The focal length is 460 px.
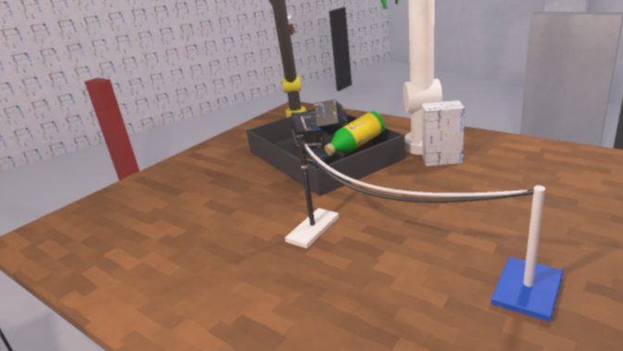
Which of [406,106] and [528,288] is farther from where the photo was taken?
[406,106]

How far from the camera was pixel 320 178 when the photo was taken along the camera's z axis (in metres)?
1.15

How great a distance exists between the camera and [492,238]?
926 mm

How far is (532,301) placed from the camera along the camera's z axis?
74.1 centimetres

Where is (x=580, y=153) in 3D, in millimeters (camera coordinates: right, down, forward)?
(742, -61, 1206)

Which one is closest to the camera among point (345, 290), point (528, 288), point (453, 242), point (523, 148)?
point (528, 288)

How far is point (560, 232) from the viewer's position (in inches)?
36.02

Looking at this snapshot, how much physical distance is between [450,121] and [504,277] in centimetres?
50.7

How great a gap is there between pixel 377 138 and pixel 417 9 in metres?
0.39

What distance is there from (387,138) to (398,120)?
269mm

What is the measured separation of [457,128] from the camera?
3.918 ft

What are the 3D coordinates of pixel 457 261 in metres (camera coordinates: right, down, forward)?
(0.285, 0.168, 0.880)

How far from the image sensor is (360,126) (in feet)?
4.09

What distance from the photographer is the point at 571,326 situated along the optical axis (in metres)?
0.70

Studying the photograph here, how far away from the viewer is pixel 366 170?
1235 mm

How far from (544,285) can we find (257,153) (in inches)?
36.14

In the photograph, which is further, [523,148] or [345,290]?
[523,148]
